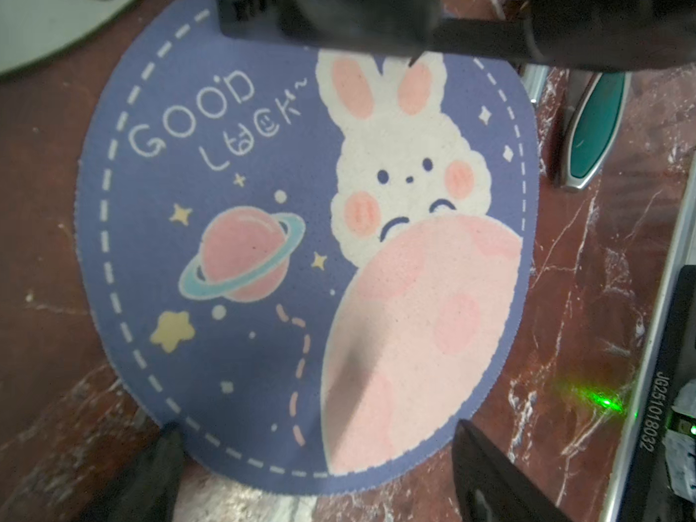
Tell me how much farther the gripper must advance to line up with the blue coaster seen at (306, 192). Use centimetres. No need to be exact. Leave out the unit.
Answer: 5
